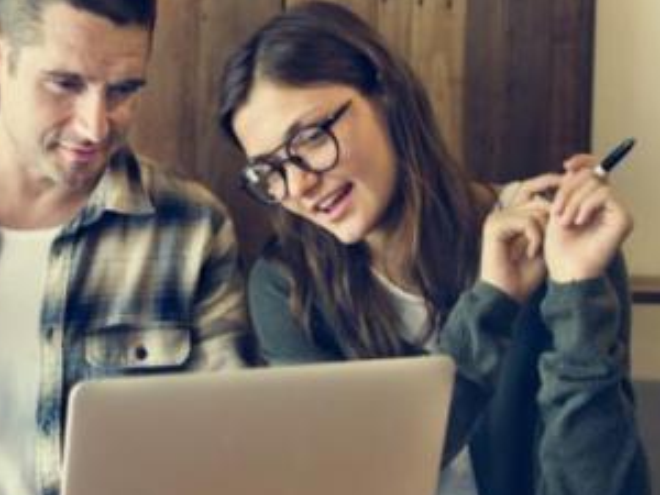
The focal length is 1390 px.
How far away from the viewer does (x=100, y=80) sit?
1823 millimetres

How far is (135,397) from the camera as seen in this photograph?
987 mm

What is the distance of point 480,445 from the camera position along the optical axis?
5.91ft

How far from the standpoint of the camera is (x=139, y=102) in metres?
2.14

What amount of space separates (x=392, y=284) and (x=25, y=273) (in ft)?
1.69

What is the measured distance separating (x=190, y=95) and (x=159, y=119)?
2.4 inches

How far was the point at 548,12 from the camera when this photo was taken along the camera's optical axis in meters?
2.14

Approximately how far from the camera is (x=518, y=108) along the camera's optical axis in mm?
2141

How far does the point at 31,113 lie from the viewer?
1855 mm

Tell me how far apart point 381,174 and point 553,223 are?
0.36m

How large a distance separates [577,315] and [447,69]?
744mm

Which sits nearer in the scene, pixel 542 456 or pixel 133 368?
pixel 542 456

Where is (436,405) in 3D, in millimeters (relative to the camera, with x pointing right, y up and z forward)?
(89, -132, 1159)

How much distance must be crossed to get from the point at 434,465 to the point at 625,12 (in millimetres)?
1278

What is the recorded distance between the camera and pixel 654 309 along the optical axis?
234cm

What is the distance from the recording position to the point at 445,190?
1.89 metres

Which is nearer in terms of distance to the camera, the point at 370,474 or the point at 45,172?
the point at 370,474

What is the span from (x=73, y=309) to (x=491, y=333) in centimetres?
63

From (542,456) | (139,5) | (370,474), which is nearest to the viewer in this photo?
(370,474)

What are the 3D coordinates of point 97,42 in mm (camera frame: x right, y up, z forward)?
(-305, 268, 1818)

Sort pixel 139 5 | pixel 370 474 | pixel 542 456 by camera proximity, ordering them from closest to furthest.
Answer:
pixel 370 474 < pixel 542 456 < pixel 139 5

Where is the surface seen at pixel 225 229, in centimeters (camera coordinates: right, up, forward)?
(-15, 3, 202)

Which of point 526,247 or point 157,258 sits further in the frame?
point 157,258
